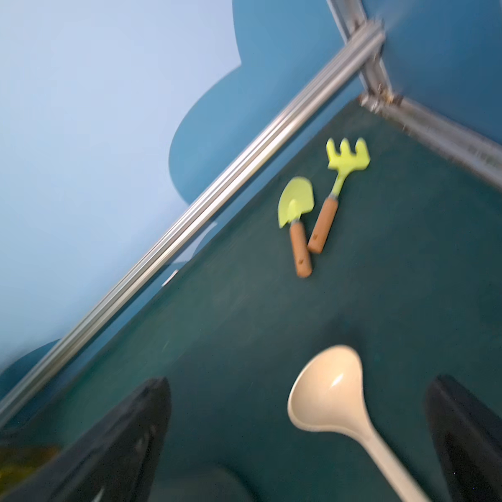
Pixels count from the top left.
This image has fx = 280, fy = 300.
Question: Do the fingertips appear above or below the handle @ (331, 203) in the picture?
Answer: below

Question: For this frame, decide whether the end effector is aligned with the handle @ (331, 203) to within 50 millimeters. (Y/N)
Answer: N

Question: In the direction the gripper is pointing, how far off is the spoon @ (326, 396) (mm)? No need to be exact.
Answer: 151

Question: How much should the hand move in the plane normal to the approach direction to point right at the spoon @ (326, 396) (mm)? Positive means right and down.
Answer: [35, 204]

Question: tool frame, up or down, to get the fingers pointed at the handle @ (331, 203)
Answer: down

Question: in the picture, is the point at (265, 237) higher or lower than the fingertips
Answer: higher

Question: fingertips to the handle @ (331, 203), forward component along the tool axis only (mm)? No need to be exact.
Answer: 361

